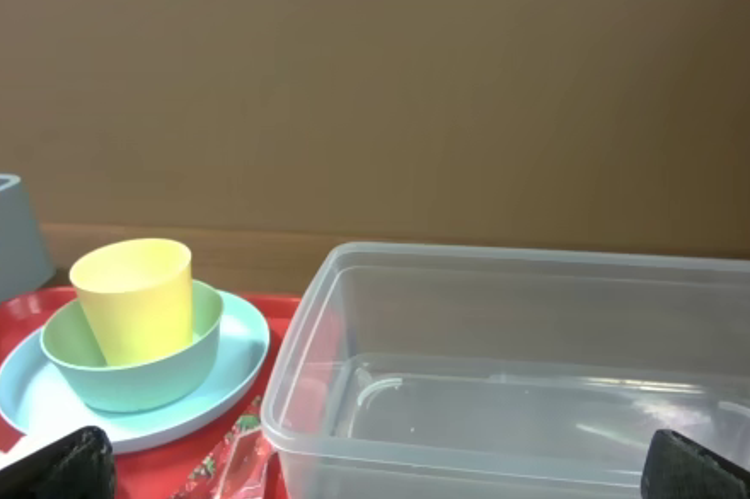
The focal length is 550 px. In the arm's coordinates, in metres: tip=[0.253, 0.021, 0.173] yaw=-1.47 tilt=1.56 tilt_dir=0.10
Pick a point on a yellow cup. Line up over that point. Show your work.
Yellow cup: at (133, 295)
Going straight down, the gripper lands: below the image
Offset right in the image ≈ -0.148 m
Offset up in the image ≈ 0.219 m
Image right, in the arm's axes = (cos(yaw), sin(yaw)) = (cos(-1.47), sin(-1.47)) = (0.101, -0.995)
Image up, in the arm's axes = (-sin(yaw), cos(yaw)) = (0.995, 0.101)
Move = offset right × image right + offset up × image up = -0.148 × (0.101, -0.995) + 0.219 × (0.995, 0.101) = (0.203, 0.169) m
Target = tip + move = (0.253, 0.021) + (0.203, 0.169) = (0.456, 0.190) m
Length of the move = √(0.203² + 0.169²) = 0.264 m
Already lined up (within 0.02 m)? 0.264 ≥ 0.02, so no
